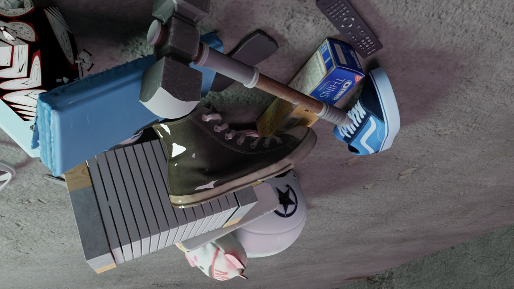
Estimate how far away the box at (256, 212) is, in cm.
70.7
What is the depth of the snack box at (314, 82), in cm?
57.1
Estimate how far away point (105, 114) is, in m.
0.378
